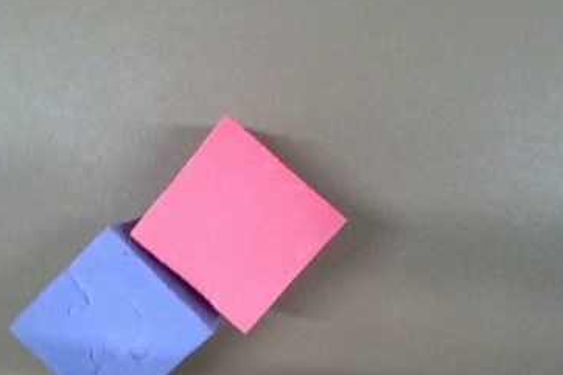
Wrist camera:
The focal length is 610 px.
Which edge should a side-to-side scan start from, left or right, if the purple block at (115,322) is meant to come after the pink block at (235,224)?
right
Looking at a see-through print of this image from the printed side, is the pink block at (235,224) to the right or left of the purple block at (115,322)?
right
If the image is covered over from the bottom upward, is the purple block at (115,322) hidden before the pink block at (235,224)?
yes
